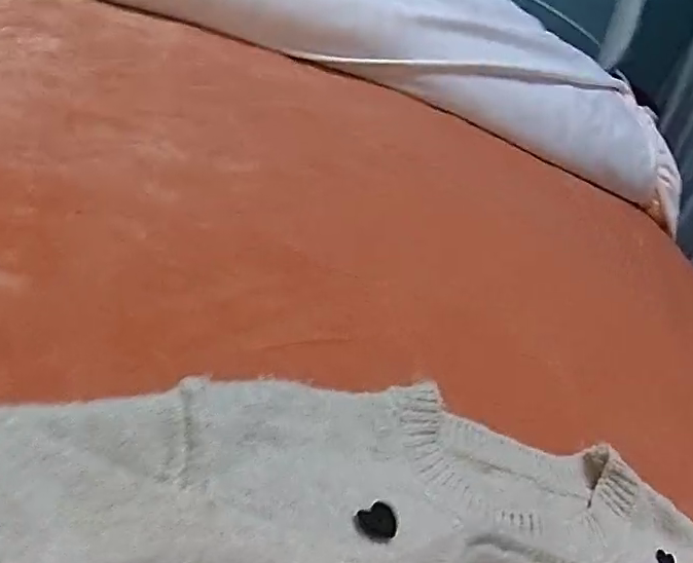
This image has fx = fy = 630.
Q: Give me the range from the camera to the collar at column 508, row 470.
A: From where the picture was taken, the collar at column 508, row 470 is about 30.9cm away.
